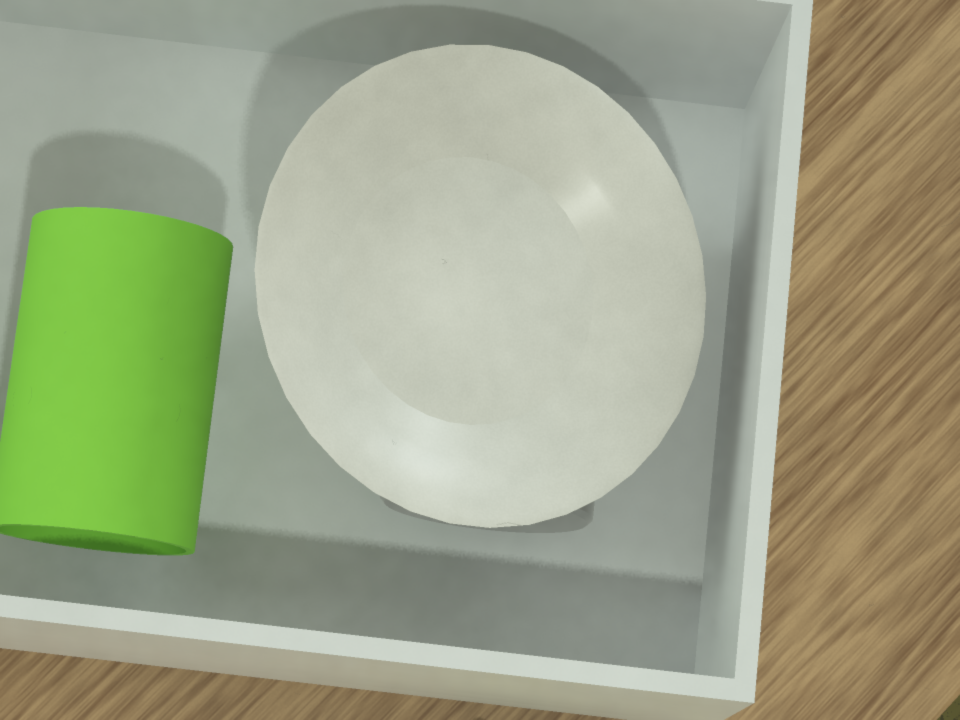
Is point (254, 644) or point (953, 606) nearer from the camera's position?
point (254, 644)

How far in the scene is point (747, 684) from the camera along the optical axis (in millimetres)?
816

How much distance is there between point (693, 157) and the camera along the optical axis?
980 millimetres

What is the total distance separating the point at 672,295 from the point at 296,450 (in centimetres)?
17.0

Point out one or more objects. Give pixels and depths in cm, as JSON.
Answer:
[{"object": "mug", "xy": [113, 381], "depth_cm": 83.8}]

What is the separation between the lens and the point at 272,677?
0.92 meters

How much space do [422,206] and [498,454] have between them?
0.09 meters

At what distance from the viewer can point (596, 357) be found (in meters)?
0.87

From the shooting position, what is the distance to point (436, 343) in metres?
0.85

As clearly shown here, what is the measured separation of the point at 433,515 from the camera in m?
0.82

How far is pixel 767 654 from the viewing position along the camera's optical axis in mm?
939

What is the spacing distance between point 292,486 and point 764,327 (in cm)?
20.9

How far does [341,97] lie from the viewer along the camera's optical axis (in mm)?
828

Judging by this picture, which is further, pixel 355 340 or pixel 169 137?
pixel 169 137

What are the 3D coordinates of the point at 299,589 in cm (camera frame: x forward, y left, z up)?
(93.4, 7.0, -8.9)

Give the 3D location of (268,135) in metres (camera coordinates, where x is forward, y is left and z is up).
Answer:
(0.975, 0.086, 0.091)

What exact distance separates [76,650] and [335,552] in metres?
0.11

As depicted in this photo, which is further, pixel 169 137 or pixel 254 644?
pixel 169 137
